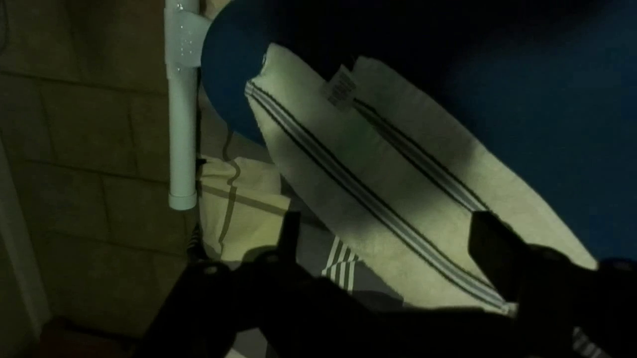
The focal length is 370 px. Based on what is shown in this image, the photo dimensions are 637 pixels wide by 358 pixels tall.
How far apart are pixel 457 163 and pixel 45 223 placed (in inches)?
63.73

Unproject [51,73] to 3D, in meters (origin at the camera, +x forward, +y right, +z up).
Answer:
(1.124, -0.830, 0.335)

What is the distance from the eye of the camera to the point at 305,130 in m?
0.324

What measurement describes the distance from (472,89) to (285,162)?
0.567 feet

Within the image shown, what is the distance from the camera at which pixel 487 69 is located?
29.2cm

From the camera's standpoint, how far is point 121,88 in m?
1.118

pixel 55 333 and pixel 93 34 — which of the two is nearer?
pixel 93 34

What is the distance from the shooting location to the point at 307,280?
101 millimetres

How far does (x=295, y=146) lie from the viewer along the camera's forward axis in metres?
0.331

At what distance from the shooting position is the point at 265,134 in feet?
1.083

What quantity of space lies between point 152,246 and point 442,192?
4.334 ft

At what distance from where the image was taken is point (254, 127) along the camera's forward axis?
13.69 inches

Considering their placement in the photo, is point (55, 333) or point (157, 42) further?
point (55, 333)

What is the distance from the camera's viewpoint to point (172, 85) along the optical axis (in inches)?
15.20

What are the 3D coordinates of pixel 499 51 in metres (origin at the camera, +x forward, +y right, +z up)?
(0.285, 0.140, 0.102)

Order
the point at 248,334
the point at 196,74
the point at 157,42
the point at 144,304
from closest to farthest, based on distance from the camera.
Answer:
the point at 196,74
the point at 248,334
the point at 157,42
the point at 144,304

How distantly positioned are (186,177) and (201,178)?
33mm

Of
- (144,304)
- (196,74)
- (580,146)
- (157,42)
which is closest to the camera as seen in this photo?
(580,146)

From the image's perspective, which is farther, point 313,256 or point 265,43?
point 313,256

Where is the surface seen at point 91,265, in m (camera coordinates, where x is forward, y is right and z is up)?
(1.476, -0.925, -0.336)

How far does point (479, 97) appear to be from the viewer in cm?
30.2

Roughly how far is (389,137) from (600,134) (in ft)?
0.552

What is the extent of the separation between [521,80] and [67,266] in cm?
175.6
